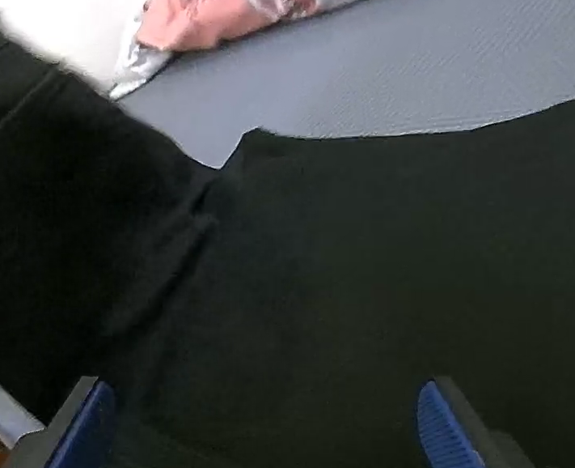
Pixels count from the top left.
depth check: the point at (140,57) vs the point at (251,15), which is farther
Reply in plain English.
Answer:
Depth comparison of the point at (140,57) and the point at (251,15): the farther is the point at (140,57).
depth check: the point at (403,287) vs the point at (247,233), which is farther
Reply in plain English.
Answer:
Depth comparison of the point at (403,287) and the point at (247,233): the farther is the point at (247,233).
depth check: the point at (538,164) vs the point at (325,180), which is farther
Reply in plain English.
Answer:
Depth comparison of the point at (538,164) and the point at (325,180): the farther is the point at (325,180).
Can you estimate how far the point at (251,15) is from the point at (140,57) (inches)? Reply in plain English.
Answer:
A string stretched from the point at (140,57) to the point at (251,15) would measure 11 inches.
